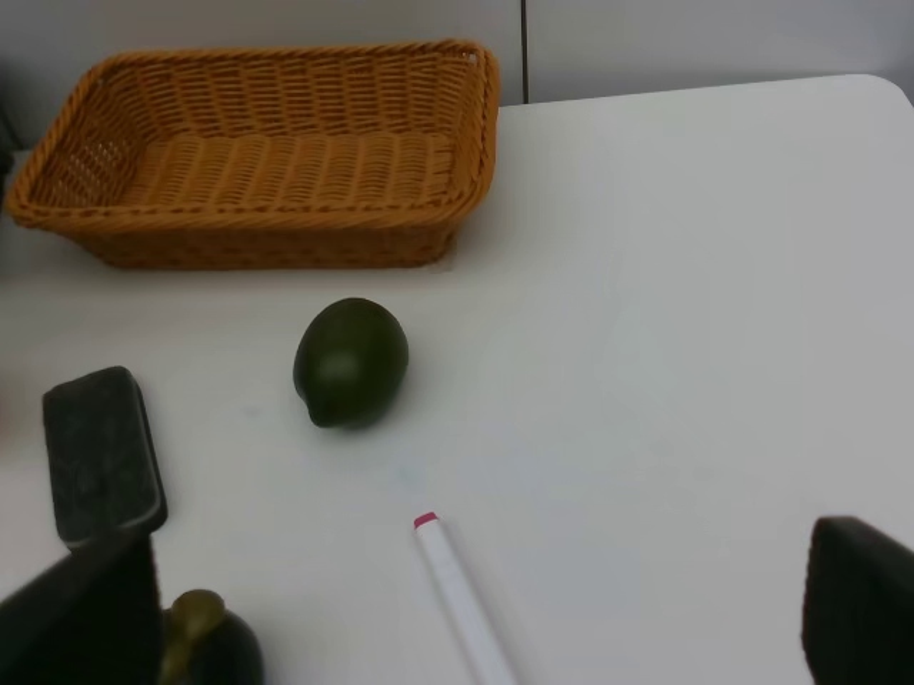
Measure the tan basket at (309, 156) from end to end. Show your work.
Physical size: about 29.6 cm
Endpoints: (30, 159), (494, 153)
Apparent size = sqrt((494 - 30)^2 + (159 - 153)^2) = 464 px
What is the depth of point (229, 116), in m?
0.66
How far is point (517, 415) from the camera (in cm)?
47.0
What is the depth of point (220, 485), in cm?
45.1
